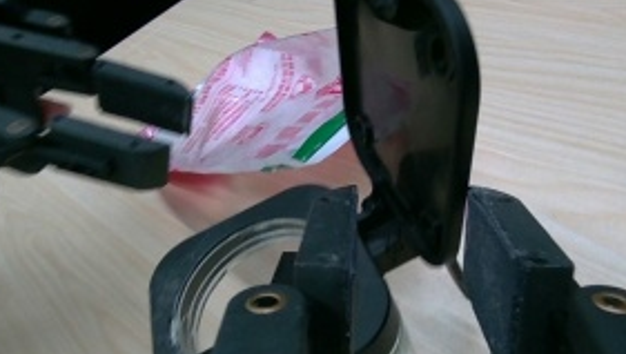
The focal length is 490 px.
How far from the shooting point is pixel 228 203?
31.6 centimetres

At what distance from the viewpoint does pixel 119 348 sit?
0.264 metres

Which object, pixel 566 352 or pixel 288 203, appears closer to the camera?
pixel 566 352

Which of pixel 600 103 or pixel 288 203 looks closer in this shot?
pixel 288 203

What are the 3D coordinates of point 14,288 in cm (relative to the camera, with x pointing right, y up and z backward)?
(-18.7, -7.1, -32.6)

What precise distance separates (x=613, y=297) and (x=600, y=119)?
0.765 ft

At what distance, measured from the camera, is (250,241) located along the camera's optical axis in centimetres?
18.1

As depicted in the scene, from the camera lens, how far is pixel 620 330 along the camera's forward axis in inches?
2.31

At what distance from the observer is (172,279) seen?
17.0cm

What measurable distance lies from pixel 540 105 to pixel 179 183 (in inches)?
9.55

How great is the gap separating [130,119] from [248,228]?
0.078m

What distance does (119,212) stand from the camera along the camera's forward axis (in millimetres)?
345

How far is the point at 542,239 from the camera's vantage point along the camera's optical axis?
3.08 inches

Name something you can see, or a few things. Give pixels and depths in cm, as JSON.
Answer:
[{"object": "hinged black lid", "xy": [406, 96], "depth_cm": 11.6}]

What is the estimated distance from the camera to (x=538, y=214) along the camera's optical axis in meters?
0.231

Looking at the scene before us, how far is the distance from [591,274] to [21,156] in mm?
231

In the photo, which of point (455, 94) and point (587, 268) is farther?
point (587, 268)

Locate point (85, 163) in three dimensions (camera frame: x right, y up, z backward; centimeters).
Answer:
(-8.0, 0.5, -18.3)
